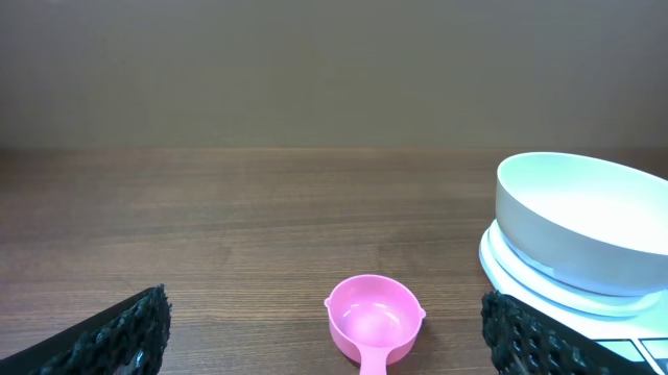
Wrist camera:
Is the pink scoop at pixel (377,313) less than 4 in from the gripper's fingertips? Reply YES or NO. NO
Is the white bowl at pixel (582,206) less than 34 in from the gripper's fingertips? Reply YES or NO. YES
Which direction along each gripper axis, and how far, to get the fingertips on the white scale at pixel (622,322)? 9.1 in right, 5.6 in down and 4.9 in forward
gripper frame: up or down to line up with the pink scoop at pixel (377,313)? down
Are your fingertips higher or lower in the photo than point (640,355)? higher
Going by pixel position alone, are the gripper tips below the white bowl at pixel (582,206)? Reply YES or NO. YES
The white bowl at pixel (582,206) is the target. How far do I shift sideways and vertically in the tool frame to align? 10.6 in right and 4.2 in down
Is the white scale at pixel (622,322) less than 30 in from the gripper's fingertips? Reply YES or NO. YES
